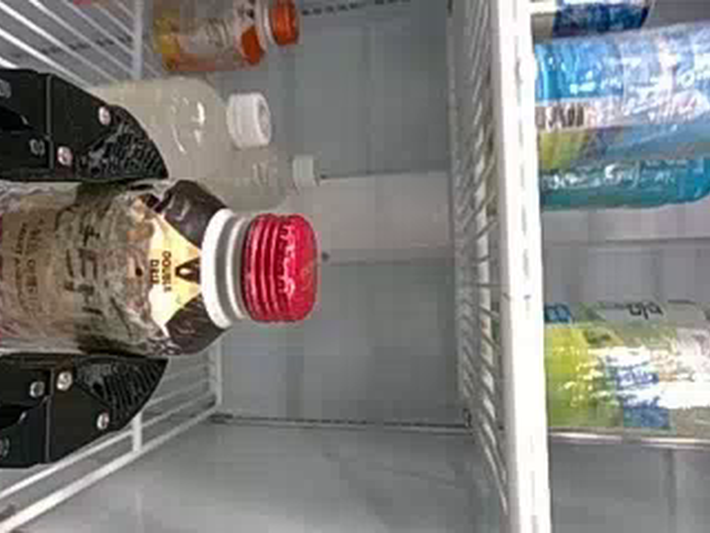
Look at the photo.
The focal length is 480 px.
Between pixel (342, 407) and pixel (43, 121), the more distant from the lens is pixel (342, 407).
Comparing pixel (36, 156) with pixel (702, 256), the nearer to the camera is pixel (36, 156).
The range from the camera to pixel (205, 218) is 6.4 inches.
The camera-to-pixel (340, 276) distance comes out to 21.7 inches.
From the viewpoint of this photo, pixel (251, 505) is 12.9 inches away.
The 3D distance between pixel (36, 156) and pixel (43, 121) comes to 0.4 inches.
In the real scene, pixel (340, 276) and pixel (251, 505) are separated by 10.9 inches, point to point.
